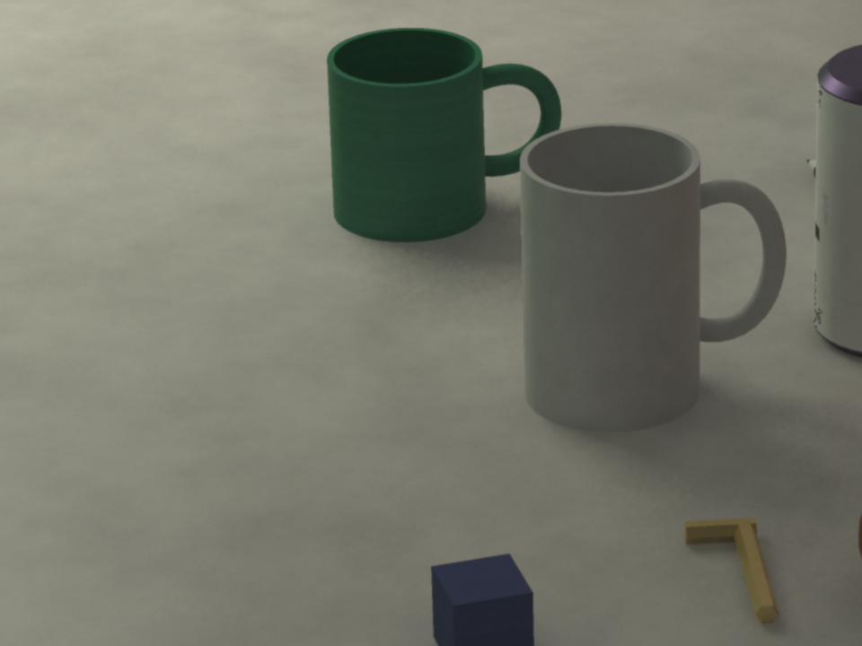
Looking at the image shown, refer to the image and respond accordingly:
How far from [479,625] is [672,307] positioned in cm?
21.4

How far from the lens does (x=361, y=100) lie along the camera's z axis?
5.687ft

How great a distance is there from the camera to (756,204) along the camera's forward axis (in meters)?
1.58

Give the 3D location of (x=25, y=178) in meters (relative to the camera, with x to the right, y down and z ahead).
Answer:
(-0.192, -0.069, 1.835)

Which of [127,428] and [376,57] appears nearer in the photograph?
[127,428]

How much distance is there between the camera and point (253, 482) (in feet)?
5.11

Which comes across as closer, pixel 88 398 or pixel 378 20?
pixel 88 398

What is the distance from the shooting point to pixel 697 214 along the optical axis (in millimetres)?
1572

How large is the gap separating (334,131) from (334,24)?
251 millimetres

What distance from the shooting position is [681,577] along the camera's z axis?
4.852 feet

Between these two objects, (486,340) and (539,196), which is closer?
(539,196)

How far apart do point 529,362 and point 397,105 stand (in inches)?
7.08

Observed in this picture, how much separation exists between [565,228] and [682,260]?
0.170 feet

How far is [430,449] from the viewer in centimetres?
157.8

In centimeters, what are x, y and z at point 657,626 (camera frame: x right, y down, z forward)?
(8.5, 11.3, 144.7)

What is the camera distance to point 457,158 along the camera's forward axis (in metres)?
1.75

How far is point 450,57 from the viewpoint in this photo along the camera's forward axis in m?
1.78
